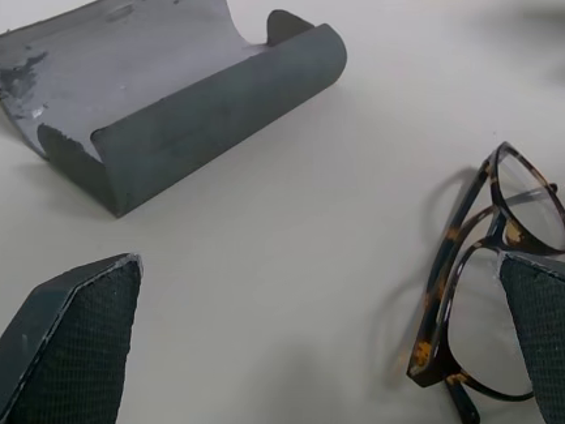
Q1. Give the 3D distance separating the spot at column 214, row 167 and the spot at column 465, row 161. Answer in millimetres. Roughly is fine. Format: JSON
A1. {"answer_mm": 119}

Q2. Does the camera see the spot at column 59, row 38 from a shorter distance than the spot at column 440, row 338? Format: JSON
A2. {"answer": false}

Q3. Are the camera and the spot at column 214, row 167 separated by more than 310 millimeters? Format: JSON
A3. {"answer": false}

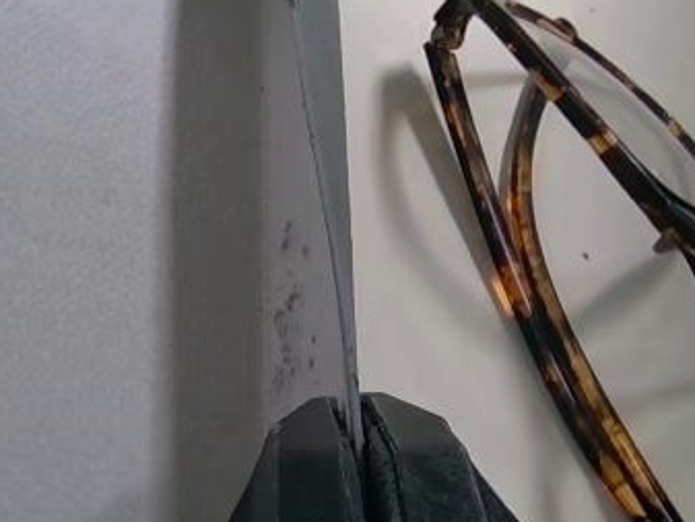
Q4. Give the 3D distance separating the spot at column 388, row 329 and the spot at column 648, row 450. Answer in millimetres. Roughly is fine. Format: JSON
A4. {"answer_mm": 47}

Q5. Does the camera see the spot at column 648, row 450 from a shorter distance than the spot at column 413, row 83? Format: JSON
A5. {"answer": true}

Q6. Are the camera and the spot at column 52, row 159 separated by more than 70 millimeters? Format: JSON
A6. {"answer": true}

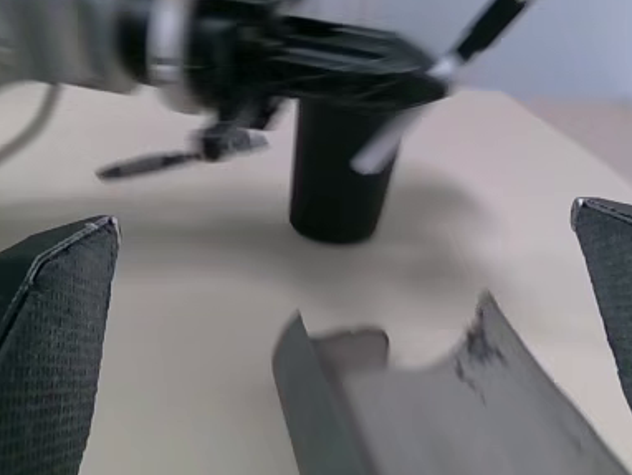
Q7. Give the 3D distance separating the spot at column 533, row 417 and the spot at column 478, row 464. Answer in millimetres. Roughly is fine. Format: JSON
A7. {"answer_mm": 30}

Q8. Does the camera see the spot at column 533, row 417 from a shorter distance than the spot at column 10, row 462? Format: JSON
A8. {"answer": false}

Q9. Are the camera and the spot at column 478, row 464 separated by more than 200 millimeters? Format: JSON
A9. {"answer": true}

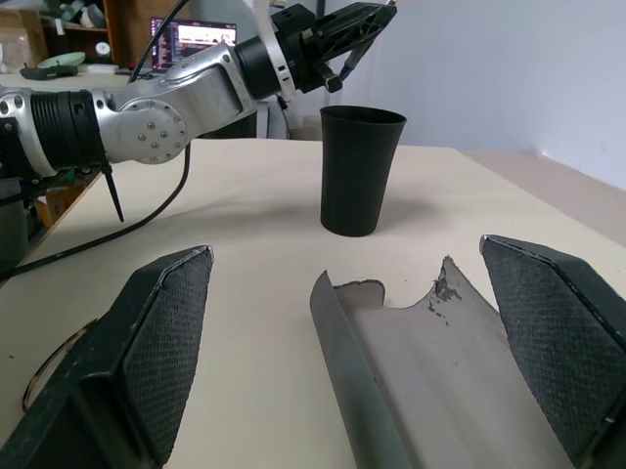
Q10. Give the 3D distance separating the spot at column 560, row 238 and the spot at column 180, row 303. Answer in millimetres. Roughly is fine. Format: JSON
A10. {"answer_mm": 463}

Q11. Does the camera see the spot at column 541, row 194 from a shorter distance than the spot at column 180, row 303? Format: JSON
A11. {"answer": false}

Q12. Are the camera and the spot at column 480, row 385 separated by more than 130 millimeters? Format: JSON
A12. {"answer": true}

